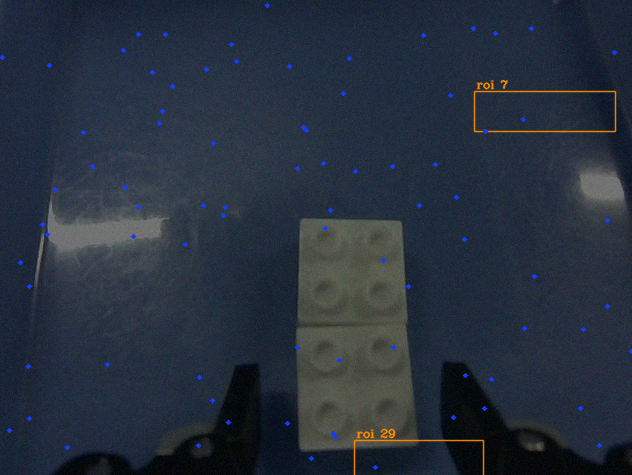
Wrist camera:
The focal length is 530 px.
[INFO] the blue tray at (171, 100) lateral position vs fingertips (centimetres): 6.6 to the left
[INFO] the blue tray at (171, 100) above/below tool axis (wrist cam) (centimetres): 9.1 up
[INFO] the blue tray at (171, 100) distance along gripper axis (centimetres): 5.4
